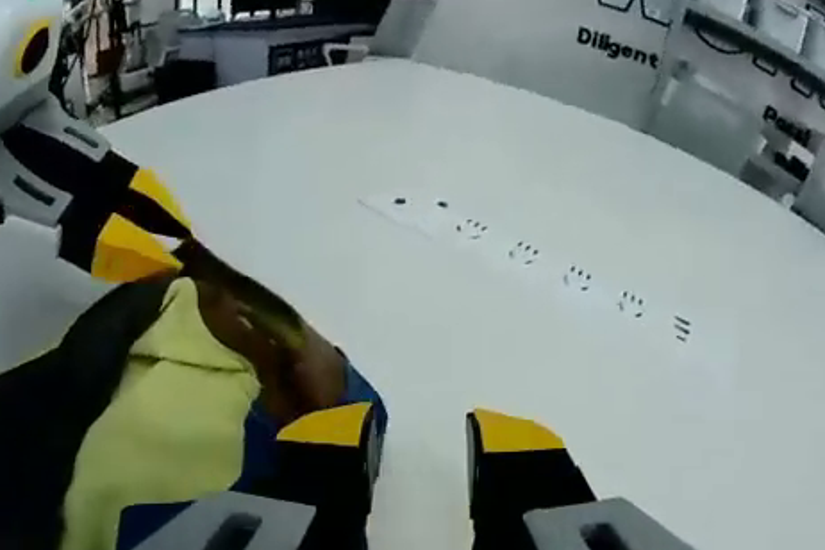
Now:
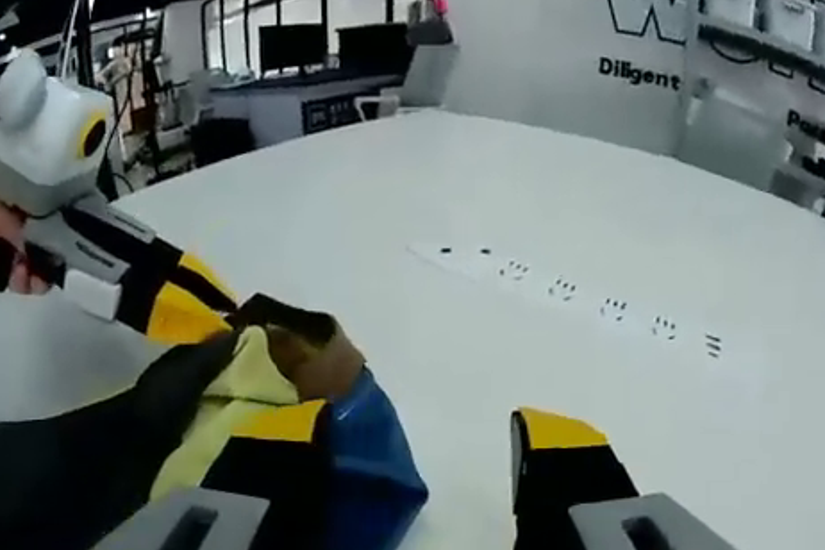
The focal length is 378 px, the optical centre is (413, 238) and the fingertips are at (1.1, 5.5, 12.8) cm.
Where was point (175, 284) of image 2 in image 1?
[122, 216]
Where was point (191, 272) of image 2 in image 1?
[142, 195]
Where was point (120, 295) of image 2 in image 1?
[61, 236]
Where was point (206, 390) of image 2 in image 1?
[132, 347]
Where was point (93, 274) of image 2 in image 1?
[31, 217]
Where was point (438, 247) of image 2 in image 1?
[392, 197]
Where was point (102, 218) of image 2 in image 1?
[50, 134]
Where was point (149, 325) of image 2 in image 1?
[93, 263]
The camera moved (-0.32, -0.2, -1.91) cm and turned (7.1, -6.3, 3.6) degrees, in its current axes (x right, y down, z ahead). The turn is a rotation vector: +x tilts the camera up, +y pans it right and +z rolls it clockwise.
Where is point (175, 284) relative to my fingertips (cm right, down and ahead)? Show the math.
Match in image 1: (122, 216)
Lens distortion: too large to triangulate
Depth ≈ 18.4 cm
Right of the camera ≈ -13.6 cm
Down from the camera ≈ 2.6 cm
Offset = (right, down, depth) − fingertips = (-13.6, 2.6, 18.4) − (1.1, 5.5, 12.8) = (-14.7, -2.9, 5.6) cm
Would the fingertips close on that exact spot? no
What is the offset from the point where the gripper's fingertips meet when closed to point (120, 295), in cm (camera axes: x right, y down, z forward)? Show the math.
Match in image 1: (61, 236)
Lens distortion: too large to triangulate
Depth ≈ 14.3 cm
Right of the camera ≈ -14.4 cm
Down from the camera ≈ 2.8 cm
Offset = (right, down, depth) − fingertips = (-14.4, 2.8, 14.3) − (1.1, 5.5, 12.8) = (-15.5, -2.7, 1.5) cm
Would the fingertips close on that exact spot? no
